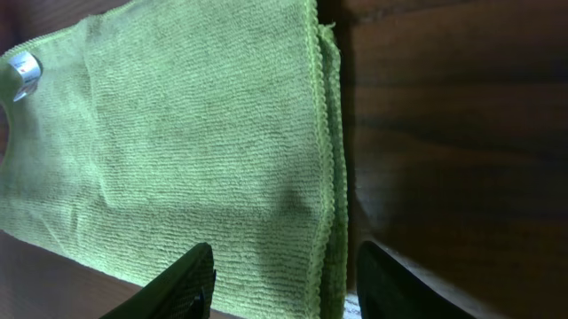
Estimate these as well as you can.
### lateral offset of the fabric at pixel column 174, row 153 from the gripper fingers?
left by 5.4 cm

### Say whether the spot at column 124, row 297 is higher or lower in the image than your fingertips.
lower

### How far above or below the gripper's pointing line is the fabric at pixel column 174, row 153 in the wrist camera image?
up by 1.4 cm

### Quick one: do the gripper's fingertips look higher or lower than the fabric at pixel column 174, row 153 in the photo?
lower

